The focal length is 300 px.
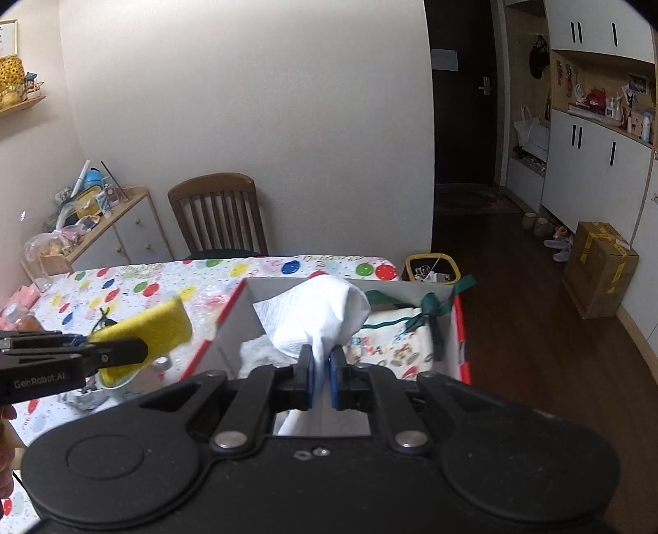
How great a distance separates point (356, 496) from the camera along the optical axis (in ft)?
0.135

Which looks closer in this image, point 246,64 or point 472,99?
point 246,64

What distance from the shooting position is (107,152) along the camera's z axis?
111.5 cm

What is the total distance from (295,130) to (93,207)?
907 mm

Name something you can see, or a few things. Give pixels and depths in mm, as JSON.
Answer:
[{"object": "crumpled white paper tissue", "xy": [319, 312], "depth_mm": 156}]

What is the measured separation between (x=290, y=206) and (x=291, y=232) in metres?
0.132

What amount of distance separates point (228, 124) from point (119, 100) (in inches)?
22.53

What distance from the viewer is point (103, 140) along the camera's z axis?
1.074 metres

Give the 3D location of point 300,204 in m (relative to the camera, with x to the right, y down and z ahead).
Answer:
(-0.098, -0.325, 1.289)

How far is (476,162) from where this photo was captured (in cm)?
255.8

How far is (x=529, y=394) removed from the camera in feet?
3.294

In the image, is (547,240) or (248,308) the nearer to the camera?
(248,308)

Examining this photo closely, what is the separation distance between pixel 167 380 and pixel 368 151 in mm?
1072

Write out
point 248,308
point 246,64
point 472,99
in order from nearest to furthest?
point 248,308
point 246,64
point 472,99

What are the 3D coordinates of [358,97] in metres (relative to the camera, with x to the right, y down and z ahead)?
(0.134, -0.691, 1.001)

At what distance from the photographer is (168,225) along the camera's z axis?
4.483 feet

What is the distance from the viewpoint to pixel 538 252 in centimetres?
175.8

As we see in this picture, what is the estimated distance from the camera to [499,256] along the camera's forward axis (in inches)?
70.10
